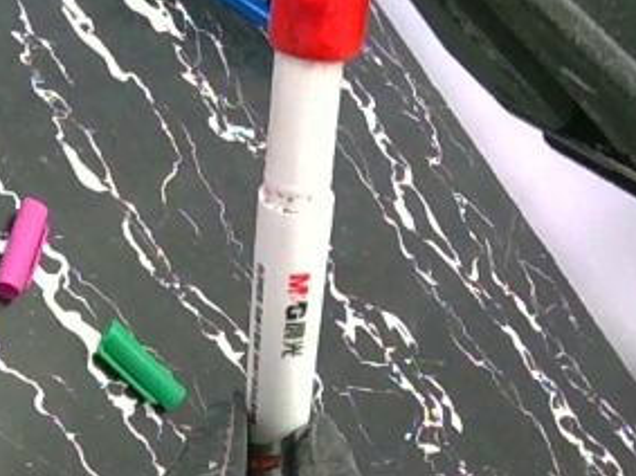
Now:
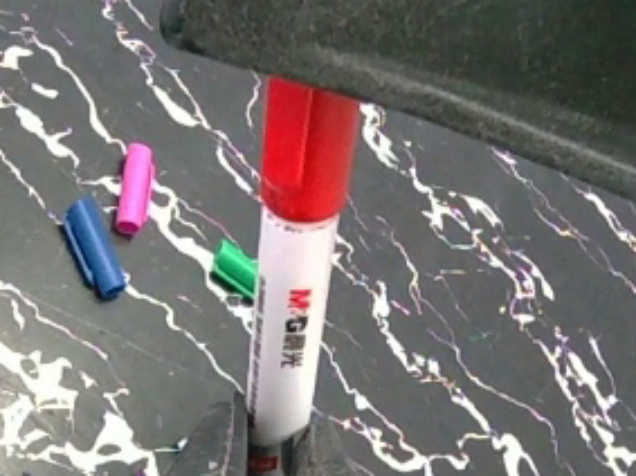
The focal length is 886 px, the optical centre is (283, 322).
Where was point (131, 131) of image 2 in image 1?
[29, 185]
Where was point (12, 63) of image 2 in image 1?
out of view
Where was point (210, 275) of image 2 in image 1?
[93, 357]
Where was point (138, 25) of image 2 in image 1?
[56, 76]
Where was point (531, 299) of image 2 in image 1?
[438, 429]
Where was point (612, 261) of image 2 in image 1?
[523, 399]
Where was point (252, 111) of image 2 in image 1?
[169, 188]
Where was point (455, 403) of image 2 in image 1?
out of view
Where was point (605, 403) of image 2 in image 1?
out of view
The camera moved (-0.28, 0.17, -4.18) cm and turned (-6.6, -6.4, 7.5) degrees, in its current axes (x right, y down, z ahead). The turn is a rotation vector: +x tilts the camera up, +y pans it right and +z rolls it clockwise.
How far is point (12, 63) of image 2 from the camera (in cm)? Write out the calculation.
In image 1: out of view, so can't triangulate
Depth ~ 38.9 cm
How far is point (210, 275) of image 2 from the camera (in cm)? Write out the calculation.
In image 1: (93, 357)
Lens distortion: small
With the camera's turn undone = (93, 357) rotated by (6.6, 6.4, -7.5) degrees = (194, 273)
Disparity in x = 194 - 210 = -16 px
Pixels from centre = 194 - 283 = -89 px
Depth = (focal length * move right - pixels from centre * move ahead) / disparity = (886 * (-0.28) - (-89) * (-4.18)) / (-16) = (-248.08 - 372.02) / (-16) = -620.1 / (-16) = 38.8 cm
